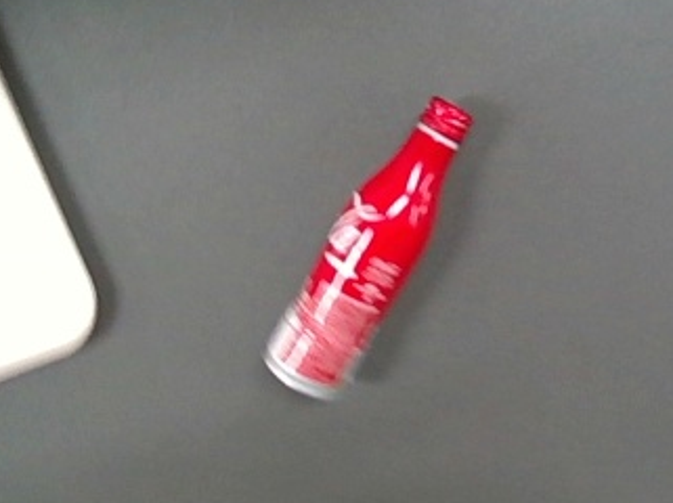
I want to know how far point (447, 493) is from point (179, 462). Give it in millimeters. Digits only.
=> 173
I want to know how far point (548, 468) is from point (336, 26). Give it in millimeters. Digits only.
=> 300
I want to know how far point (453, 445) is from point (527, 135). Give it in millimeters. Digits only.
=> 198
If I'm looking through this camera, how far away is point (447, 493) (millimeters)? Digits only.
=> 507
Is point (179, 462) more distant from the camera than 800 mm? Yes or no?
=> no
